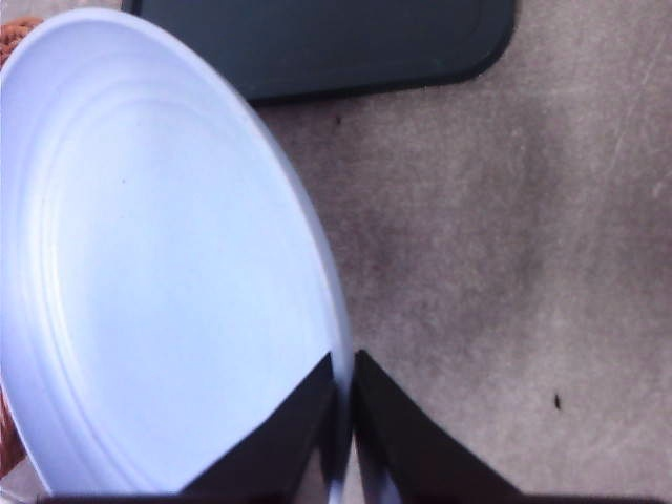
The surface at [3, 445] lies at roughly two hundred sixty-two millimetres from the camera.
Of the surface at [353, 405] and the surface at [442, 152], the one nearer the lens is the surface at [353, 405].
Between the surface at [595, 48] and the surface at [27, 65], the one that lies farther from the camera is the surface at [595, 48].
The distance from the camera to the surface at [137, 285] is one hundred ninety millimetres.
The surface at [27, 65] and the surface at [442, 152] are one hundred sixty-three millimetres apart.
